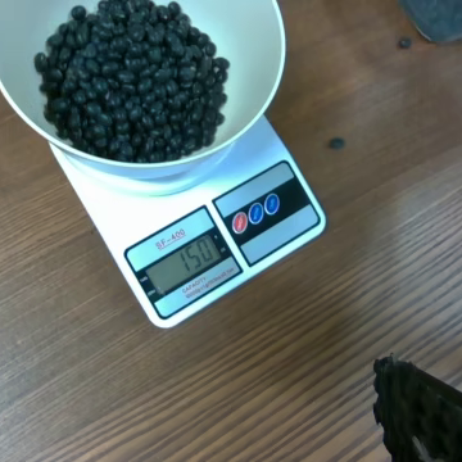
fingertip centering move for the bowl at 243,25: Right by 1.4 inches and up by 2.9 inches
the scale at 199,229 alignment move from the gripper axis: Right by 0.2 inches and down by 2.2 inches
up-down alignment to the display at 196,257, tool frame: Down by 2.9 inches
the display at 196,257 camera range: 11.6 inches
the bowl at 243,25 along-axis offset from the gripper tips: 9.3 inches
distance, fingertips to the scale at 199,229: 8.0 inches
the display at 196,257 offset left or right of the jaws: Right by 0.2 inches
